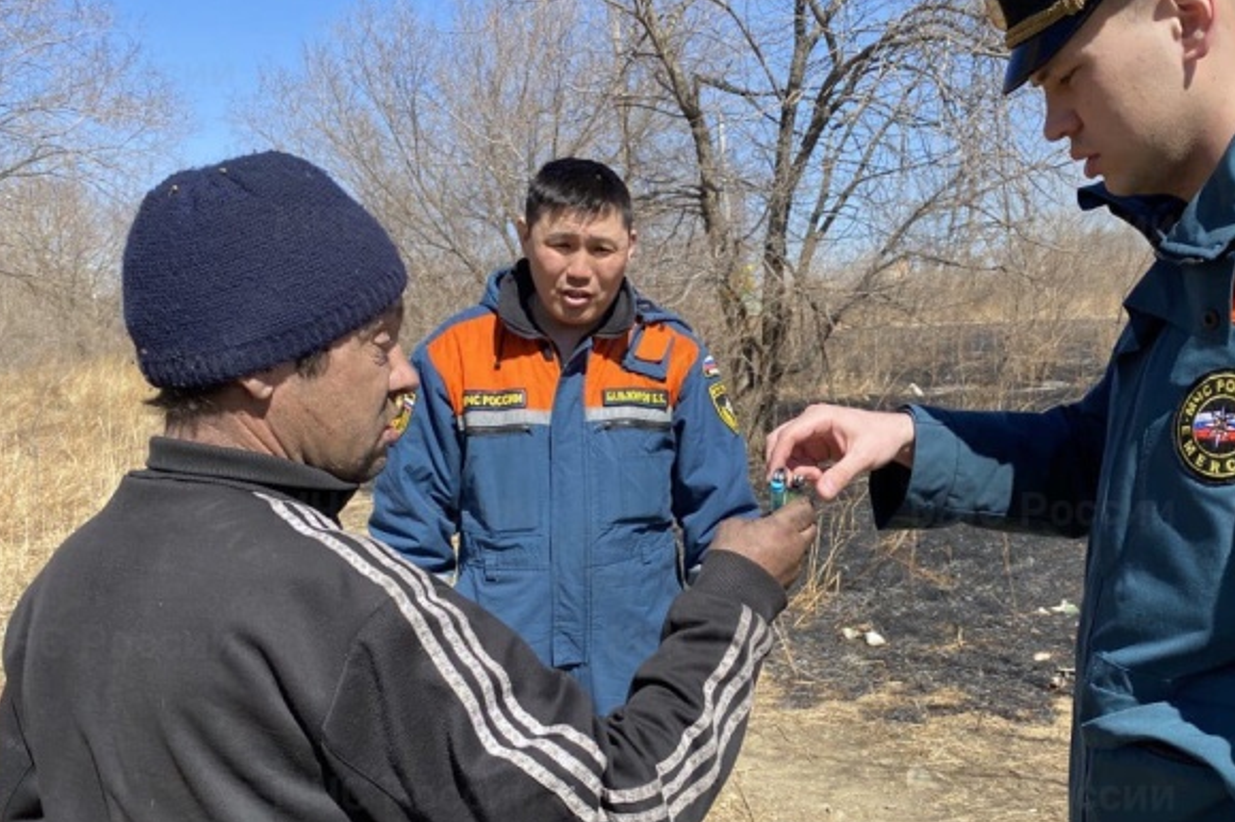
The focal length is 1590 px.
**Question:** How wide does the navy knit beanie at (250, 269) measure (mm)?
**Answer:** 243 mm

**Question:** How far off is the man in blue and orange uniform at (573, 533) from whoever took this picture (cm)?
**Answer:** 261.1 cm

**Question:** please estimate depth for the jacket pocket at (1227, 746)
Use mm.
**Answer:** 1402 mm

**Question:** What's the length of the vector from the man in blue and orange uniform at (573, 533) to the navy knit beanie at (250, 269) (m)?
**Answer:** 1.238 m

